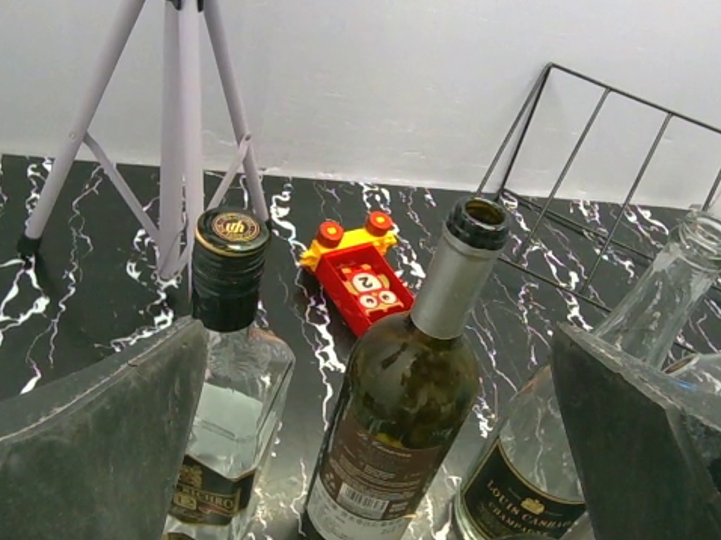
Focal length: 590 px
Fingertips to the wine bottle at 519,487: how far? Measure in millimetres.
286
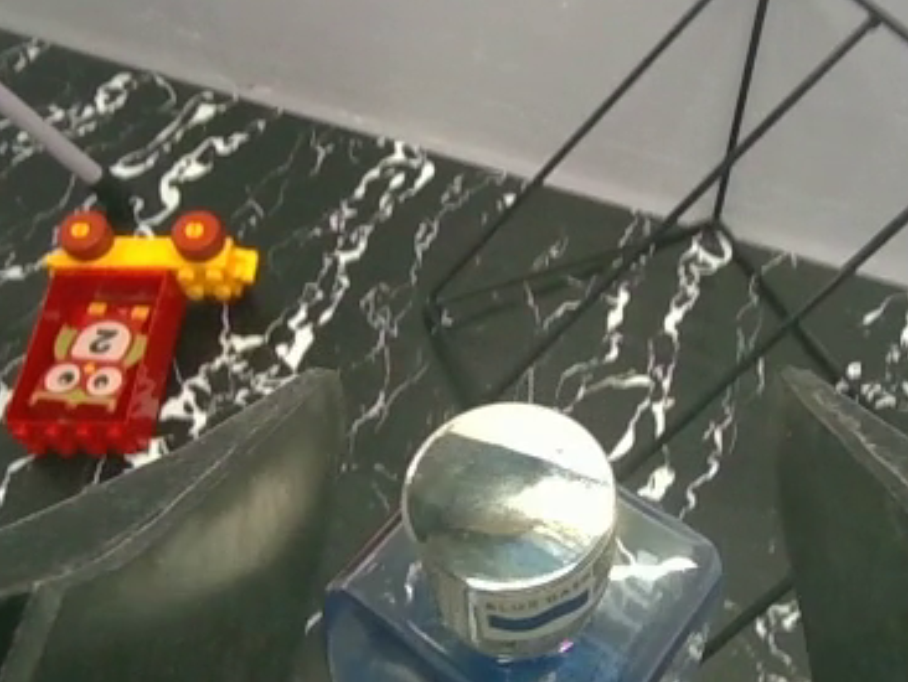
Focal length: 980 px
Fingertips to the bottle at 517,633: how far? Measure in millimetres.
42
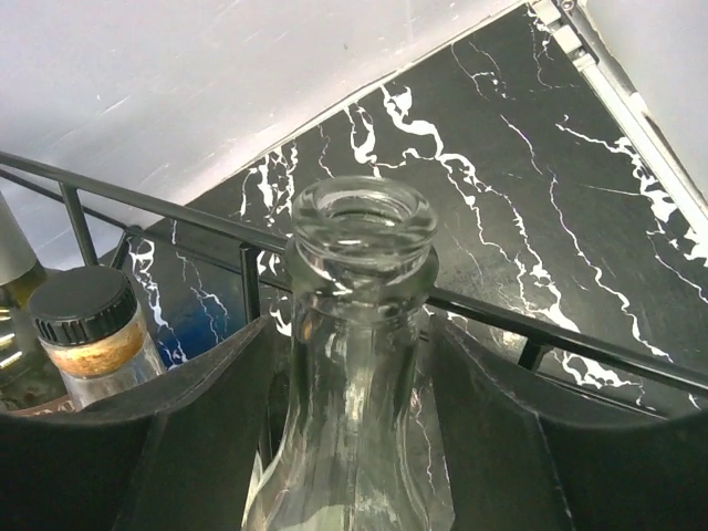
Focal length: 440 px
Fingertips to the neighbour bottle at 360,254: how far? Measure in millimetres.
66
